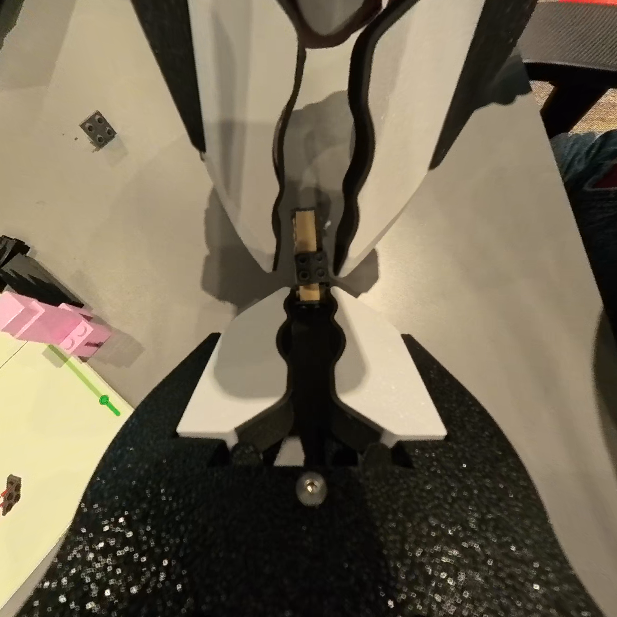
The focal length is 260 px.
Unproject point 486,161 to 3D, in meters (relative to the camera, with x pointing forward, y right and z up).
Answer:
(0.170, 0.117, 0.097)

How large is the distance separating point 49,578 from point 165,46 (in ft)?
0.366

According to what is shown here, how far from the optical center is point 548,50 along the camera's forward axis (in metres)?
0.261

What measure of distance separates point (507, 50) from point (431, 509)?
113 millimetres

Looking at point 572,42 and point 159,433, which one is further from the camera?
point 572,42

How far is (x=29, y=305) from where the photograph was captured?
11.2 cm

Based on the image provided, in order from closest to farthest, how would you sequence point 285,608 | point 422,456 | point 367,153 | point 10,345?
point 285,608 < point 422,456 < point 367,153 < point 10,345

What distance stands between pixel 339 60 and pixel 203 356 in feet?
0.790

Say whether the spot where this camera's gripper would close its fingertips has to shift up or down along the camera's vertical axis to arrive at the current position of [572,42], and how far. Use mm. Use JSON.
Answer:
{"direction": "up", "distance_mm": 261}

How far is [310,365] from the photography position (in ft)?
0.450

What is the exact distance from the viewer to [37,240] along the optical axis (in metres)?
0.159

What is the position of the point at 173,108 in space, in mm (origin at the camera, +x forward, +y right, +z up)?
(187, -98, 145)

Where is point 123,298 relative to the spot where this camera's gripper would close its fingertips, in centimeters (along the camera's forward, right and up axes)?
(0.5, -10.7, -0.3)

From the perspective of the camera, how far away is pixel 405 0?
0.206ft

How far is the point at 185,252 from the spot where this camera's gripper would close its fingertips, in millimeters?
79

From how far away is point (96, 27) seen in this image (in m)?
0.212

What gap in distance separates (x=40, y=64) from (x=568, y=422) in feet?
1.388

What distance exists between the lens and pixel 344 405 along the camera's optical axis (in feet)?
0.229

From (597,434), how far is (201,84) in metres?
0.216

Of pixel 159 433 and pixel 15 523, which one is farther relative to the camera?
pixel 15 523

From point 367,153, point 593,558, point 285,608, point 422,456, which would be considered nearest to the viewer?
point 285,608

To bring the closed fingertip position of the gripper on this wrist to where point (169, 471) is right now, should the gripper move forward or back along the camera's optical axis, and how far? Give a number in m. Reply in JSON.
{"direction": "back", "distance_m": 0.089}

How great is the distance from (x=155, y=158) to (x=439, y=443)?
0.728ft

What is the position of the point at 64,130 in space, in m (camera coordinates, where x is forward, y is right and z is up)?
(0.183, -0.173, 0.126)

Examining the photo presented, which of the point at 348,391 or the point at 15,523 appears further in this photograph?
the point at 15,523

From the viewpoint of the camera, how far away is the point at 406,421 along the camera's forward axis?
66mm

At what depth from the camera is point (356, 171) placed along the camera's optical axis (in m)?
0.093
